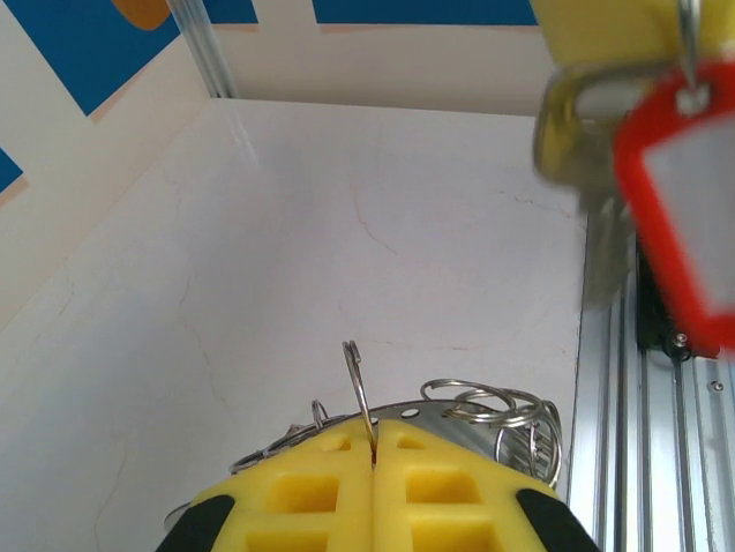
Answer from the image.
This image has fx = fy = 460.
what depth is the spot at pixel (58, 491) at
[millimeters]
454 mm.
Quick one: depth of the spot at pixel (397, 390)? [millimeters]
468 mm.
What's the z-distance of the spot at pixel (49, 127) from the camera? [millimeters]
612 mm.
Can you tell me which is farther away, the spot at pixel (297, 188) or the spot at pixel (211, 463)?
The spot at pixel (297, 188).
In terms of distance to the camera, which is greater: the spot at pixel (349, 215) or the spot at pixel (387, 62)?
The spot at pixel (387, 62).
